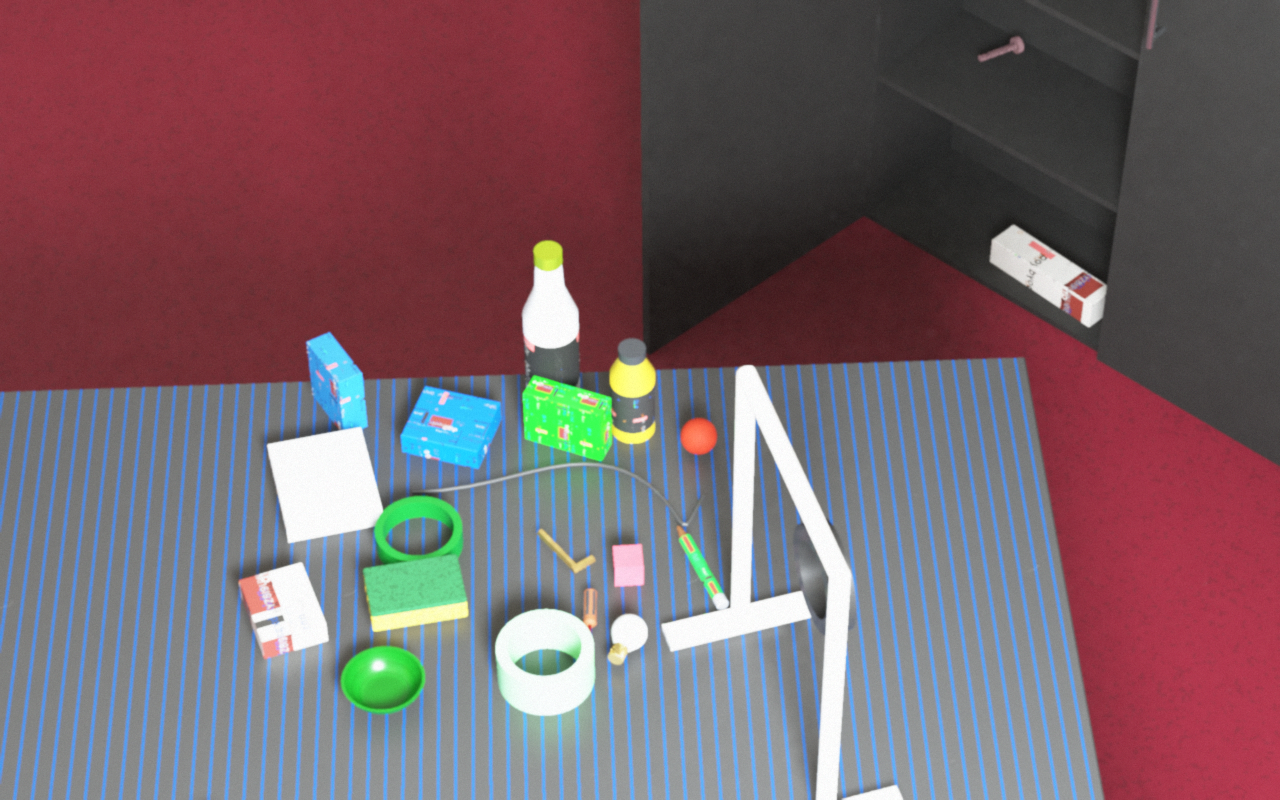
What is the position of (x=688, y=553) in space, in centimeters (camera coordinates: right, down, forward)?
(5.1, 16.3, 324.5)

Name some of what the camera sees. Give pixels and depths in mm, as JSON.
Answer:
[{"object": "box", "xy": [283, 610], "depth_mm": 3169}]

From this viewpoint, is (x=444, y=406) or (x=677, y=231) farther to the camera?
(x=677, y=231)

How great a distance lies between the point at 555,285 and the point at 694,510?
285 mm

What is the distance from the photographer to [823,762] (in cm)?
293.0

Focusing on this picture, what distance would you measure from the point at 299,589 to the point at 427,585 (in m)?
0.133

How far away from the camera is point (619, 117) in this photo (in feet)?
15.436

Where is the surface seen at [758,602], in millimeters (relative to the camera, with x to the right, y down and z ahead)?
(124, 212, 3195)

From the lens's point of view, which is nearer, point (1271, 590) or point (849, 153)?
point (1271, 590)

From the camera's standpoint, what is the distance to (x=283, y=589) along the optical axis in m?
3.189

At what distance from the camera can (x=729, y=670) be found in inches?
123.91

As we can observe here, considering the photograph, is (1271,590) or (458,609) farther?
(1271,590)

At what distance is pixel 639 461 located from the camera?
335.1 centimetres

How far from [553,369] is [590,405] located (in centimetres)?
6.3

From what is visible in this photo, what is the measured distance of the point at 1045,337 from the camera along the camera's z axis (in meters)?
4.367

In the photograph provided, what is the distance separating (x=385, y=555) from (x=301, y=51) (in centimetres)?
175.8

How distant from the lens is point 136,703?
3123 mm

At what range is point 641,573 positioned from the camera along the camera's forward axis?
3.215m
